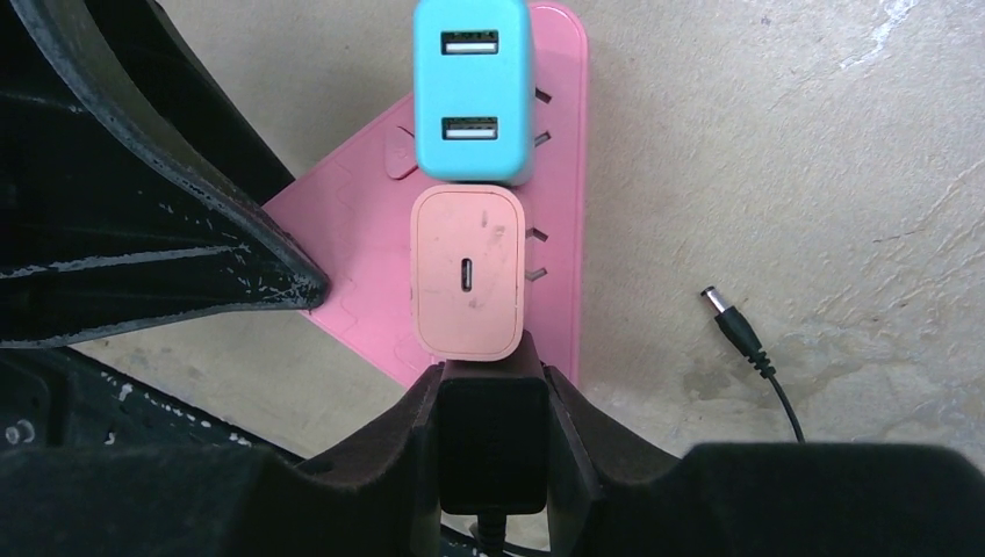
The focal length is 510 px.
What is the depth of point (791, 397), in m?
0.176
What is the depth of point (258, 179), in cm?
17.4
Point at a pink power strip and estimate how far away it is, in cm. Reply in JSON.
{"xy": [343, 208], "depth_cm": 16.1}
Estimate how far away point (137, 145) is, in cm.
9.9
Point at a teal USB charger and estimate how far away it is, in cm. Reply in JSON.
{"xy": [473, 34], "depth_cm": 10.7}
